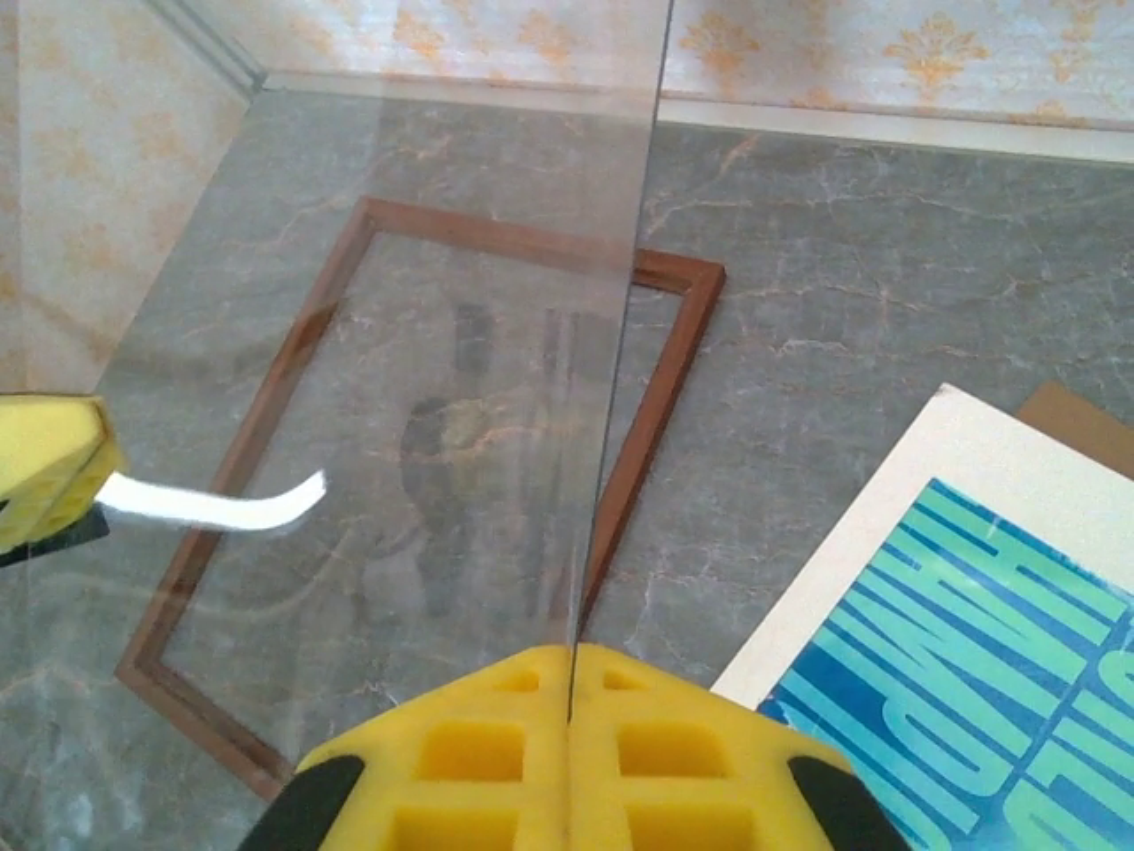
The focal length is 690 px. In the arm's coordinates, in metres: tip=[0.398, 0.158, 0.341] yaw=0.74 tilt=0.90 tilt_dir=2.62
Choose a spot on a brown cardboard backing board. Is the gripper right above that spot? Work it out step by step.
Brown cardboard backing board: pixel (1081, 417)
Going straight down, the gripper lands at: (793, 694)
Offset right in the image ≈ 0.164 m
Offset up in the image ≈ 0.135 m
Image right, in the arm's axes = (cos(yaw), sin(yaw)) = (cos(0.74), sin(0.74)) = (0.738, 0.674)
Image up, in the arm's axes = (-sin(yaw), cos(yaw)) = (-0.674, 0.738)
Move = offset right × image right + offset up × image up = 0.164 × (0.738, 0.674) + 0.135 × (-0.674, 0.738) = (0.030, 0.210) m
Target = tip + move = (0.398, 0.158) + (0.030, 0.210) = (0.428, 0.368) m
Length of the move = √(0.030² + 0.210²) = 0.212 m
Lined up (within 0.02 m)? 0.212 ≥ 0.02, so no
